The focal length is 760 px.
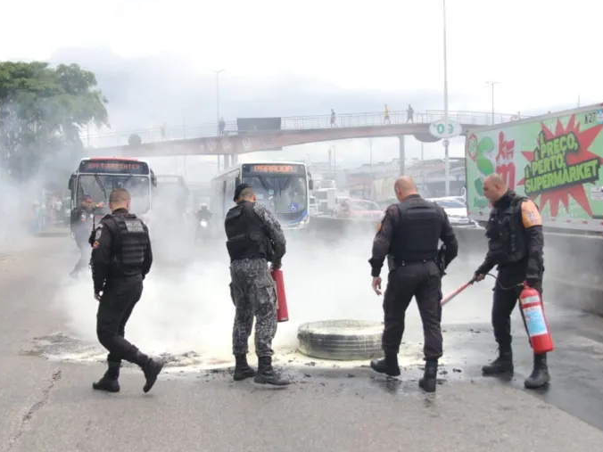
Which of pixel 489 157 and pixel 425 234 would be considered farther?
pixel 489 157

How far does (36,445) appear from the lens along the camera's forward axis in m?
4.65

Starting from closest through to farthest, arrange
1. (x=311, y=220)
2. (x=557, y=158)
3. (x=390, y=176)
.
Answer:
(x=557, y=158), (x=311, y=220), (x=390, y=176)

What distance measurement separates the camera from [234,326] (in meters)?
6.61

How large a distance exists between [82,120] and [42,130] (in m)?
2.40

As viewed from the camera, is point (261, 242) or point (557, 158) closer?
point (261, 242)

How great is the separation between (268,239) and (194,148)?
50.0m

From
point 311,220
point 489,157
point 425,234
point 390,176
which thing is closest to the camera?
point 425,234

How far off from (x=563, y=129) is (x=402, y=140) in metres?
41.9

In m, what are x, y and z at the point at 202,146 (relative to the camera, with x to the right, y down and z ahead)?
(-7.22, -5.81, 55.73)

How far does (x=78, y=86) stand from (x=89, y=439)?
43.3 metres

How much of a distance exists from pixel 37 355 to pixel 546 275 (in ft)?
24.7

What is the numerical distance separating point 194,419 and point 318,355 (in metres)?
2.34

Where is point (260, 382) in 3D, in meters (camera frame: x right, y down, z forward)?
(-0.34, 1.29, 6.25)

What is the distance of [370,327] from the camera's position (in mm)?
7874

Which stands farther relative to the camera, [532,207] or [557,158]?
[557,158]

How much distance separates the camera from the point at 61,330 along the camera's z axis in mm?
9135

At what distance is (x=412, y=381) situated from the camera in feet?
21.1

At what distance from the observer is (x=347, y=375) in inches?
261

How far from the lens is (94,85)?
45.9m

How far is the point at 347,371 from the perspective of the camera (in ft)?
22.4

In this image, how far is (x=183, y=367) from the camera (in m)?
6.99

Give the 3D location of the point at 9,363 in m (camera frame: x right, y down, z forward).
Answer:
(-2.77, 1.30, 7.19)
